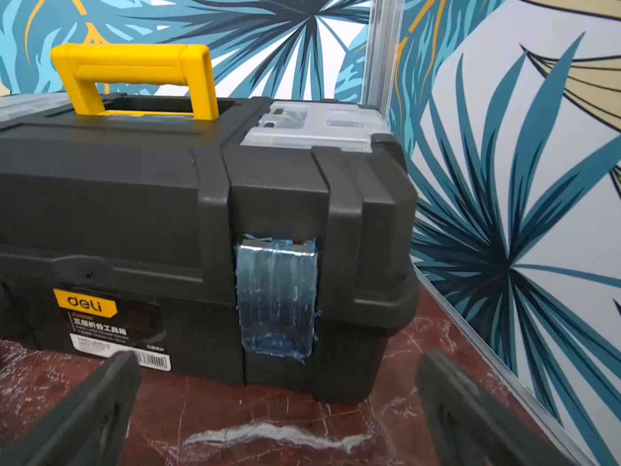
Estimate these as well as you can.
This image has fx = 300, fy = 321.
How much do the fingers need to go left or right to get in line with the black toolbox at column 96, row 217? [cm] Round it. For the black toolbox at column 96, row 217: 11 cm to the left.
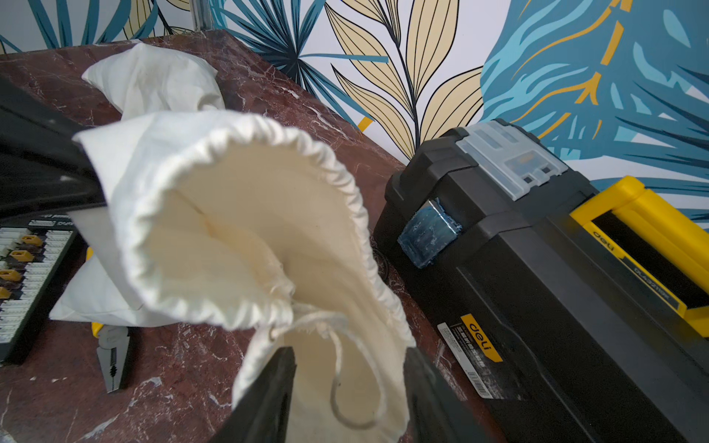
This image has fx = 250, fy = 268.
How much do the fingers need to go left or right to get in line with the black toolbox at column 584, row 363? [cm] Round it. For the black toolbox at column 584, row 363: 18 cm to the right.
